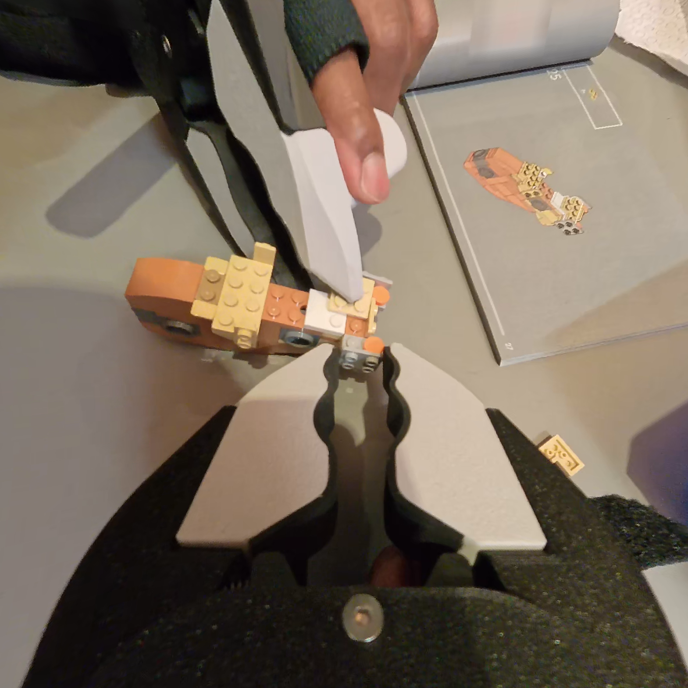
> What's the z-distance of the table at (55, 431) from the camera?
0.161 m
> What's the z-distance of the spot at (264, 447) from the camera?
0.081 m
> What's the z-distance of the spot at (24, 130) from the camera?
0.240 m
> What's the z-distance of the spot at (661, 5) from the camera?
0.245 m
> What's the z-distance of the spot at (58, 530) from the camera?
0.144 m
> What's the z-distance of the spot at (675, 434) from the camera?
0.145 m
